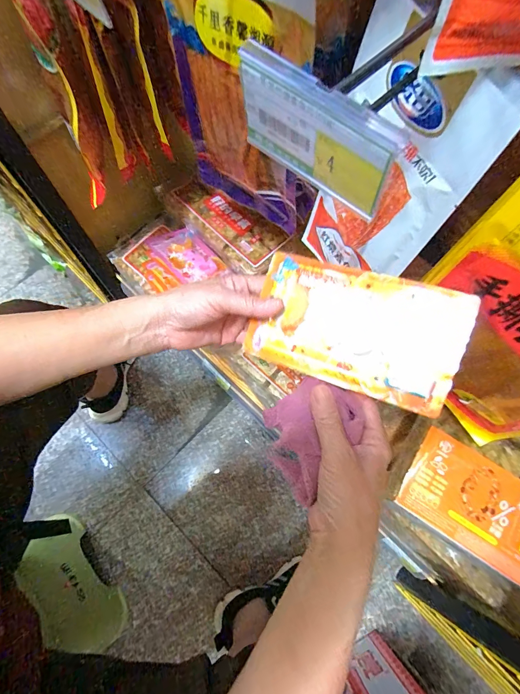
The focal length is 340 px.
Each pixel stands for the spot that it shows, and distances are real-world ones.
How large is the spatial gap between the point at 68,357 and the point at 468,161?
1.145ft

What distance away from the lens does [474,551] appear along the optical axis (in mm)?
405

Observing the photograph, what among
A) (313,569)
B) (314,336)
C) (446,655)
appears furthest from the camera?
(446,655)

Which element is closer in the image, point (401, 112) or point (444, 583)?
point (401, 112)

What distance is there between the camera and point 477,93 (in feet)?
0.683

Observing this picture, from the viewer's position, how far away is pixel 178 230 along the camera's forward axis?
65.6 centimetres

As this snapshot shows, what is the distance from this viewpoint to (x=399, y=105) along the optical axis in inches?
9.95

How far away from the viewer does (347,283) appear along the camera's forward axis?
0.295 metres

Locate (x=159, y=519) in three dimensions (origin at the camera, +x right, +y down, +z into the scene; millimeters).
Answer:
(-216, 370, 713)

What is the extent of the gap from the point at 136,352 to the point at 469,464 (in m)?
0.433

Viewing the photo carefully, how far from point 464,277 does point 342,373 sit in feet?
0.413

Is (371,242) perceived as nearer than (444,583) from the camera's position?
Yes

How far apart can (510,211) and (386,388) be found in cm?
14.4

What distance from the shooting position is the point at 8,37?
463mm

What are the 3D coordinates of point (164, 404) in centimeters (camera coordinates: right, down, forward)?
(-23.0, 13.8, 80.9)

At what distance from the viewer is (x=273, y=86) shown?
0.489 feet

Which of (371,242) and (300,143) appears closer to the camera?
(300,143)

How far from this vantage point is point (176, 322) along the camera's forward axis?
0.305 meters

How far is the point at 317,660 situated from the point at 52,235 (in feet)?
2.296

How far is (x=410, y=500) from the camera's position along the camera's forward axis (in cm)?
42.2

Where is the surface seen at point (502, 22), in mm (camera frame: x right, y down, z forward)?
(117, -156, 172)

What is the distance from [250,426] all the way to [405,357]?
1.831 feet

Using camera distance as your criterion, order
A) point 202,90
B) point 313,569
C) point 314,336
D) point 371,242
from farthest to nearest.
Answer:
point 202,90
point 371,242
point 314,336
point 313,569
